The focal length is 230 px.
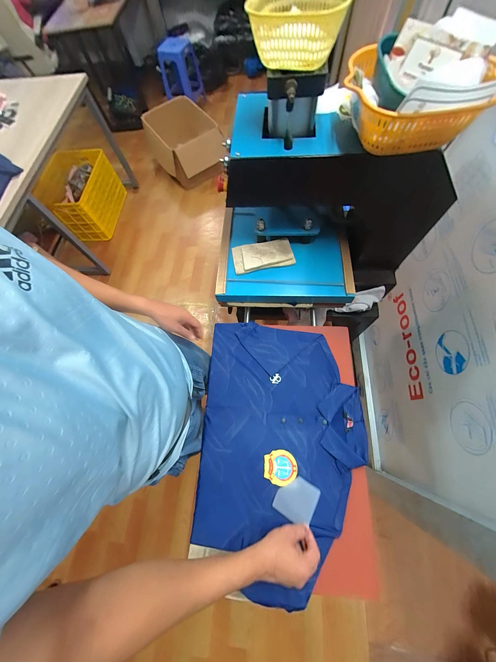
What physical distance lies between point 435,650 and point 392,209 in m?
1.680

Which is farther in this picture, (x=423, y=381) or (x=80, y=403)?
(x=423, y=381)

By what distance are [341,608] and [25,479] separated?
154.2 cm

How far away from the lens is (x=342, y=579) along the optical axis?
1.565 feet

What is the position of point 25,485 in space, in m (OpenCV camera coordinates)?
(-0.165, 0.114, 0.169)

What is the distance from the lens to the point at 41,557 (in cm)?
18.0

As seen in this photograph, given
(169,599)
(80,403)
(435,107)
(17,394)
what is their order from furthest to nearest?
1. (435,107)
2. (169,599)
3. (80,403)
4. (17,394)

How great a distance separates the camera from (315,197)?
0.588m

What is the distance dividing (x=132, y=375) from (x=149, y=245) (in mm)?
1867

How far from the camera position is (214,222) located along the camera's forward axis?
193.4 centimetres

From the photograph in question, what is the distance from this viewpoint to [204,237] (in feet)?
5.920

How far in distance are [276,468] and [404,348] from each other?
0.792 meters

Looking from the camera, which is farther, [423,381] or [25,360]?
[423,381]

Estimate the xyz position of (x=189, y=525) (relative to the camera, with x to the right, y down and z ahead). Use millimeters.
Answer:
(-287, 955, 1122)

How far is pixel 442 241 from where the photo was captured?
0.740 metres

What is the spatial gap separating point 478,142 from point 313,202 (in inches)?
18.04

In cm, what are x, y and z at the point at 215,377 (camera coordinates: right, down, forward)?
(-9.4, 13.3, 65.1)

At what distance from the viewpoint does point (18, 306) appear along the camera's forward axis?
19.5 centimetres

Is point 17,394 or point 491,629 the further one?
point 491,629

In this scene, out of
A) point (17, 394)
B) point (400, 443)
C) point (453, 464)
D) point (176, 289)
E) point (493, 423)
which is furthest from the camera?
point (176, 289)

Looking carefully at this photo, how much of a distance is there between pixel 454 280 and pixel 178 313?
819mm

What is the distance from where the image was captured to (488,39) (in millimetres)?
364

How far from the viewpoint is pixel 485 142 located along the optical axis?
1.917 ft
